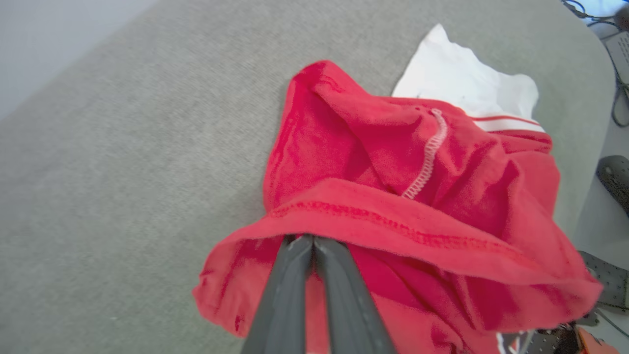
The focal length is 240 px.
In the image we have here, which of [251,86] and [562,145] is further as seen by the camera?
[562,145]

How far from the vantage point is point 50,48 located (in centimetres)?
25.3

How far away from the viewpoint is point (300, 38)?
24.2 cm

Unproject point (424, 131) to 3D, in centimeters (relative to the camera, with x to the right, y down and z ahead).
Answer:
(7.0, -2.4, 15.3)

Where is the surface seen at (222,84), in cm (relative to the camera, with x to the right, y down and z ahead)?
(-8.3, -7.5, 21.4)

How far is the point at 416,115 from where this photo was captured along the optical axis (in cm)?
15.7

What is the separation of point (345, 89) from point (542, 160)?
15.0 centimetres

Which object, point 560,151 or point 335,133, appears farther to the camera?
point 560,151

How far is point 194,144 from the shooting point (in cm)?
19.2

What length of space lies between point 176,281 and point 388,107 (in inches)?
7.47

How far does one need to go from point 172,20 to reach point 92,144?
0.15 meters

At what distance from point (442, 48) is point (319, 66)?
5.84 inches

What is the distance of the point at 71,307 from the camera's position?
0.15m

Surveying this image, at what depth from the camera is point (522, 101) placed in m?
0.23

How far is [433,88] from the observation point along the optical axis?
0.23 m

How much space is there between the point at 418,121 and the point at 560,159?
23.5cm

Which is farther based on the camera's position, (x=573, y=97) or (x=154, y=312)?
(x=573, y=97)

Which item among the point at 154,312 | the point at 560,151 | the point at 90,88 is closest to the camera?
the point at 154,312

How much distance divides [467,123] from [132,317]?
251mm

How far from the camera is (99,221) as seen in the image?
16.8 cm

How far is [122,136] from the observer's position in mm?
191

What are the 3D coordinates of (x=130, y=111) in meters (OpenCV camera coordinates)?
(-0.156, -0.049, 0.200)

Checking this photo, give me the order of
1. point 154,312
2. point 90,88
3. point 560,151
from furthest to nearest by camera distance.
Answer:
point 560,151 → point 90,88 → point 154,312
